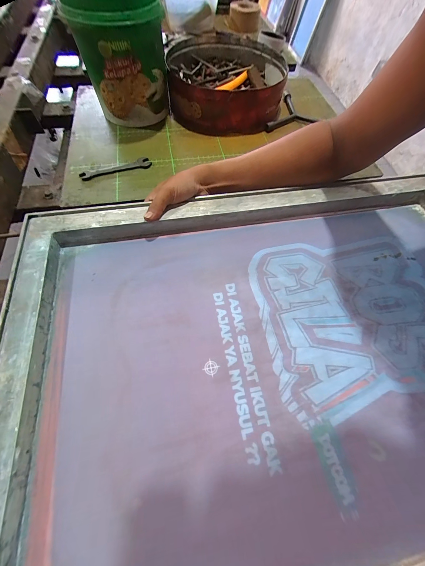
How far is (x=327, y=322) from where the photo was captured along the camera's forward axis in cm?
29.4

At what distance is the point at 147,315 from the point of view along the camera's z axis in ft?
0.955

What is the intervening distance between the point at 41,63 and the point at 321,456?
900 mm

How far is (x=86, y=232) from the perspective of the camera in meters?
0.322

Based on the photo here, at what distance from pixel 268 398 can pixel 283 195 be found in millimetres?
292

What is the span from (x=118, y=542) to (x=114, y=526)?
11mm

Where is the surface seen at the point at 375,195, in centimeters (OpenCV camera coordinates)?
(27.2, -14.6, 36.7)

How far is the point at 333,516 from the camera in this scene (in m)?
0.211

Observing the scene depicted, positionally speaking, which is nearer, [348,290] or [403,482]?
[403,482]

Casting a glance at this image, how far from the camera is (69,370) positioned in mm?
257

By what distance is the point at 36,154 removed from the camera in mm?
834

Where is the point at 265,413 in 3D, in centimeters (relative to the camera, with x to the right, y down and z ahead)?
(5.8, 14.1, 24.7)

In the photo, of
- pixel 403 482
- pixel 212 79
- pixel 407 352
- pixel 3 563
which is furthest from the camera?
pixel 212 79

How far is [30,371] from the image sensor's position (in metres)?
0.238

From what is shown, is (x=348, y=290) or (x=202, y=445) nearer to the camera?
(x=202, y=445)

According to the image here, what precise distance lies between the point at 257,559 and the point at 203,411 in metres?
0.120

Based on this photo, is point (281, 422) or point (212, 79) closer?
point (281, 422)

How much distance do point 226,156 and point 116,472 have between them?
500 millimetres

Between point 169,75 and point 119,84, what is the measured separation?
0.351 ft

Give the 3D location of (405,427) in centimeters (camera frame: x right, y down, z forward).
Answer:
(21.0, 15.6, 24.4)

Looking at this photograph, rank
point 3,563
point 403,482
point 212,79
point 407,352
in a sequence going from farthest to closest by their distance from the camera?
point 212,79 → point 407,352 → point 403,482 → point 3,563

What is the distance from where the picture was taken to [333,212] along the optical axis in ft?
1.236

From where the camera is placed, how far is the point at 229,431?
0.239m
